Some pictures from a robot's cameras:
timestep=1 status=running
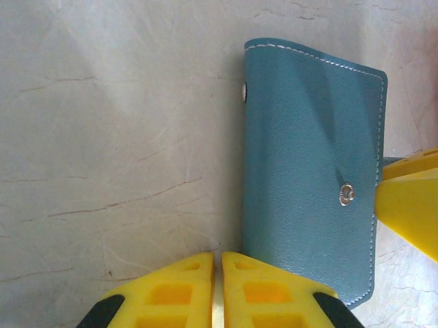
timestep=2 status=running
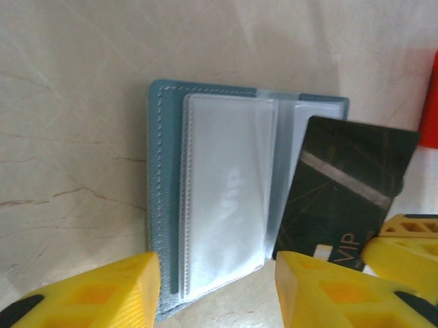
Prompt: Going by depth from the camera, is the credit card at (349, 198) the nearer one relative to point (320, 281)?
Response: No

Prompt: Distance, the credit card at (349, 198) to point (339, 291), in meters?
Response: 0.079

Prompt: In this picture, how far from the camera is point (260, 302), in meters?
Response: 0.180

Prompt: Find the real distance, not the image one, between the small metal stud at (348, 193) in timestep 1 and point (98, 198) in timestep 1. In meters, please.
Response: 0.093

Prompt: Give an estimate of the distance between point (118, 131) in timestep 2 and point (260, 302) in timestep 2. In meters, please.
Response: 0.147

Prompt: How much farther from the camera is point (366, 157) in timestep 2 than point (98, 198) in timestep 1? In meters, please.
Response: 0.058

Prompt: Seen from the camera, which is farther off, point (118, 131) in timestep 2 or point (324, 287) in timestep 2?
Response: point (118, 131) in timestep 2

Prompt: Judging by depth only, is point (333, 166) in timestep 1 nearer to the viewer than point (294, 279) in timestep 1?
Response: No

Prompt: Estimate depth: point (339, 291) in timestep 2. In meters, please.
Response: 0.071

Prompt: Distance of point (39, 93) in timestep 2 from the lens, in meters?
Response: 0.086

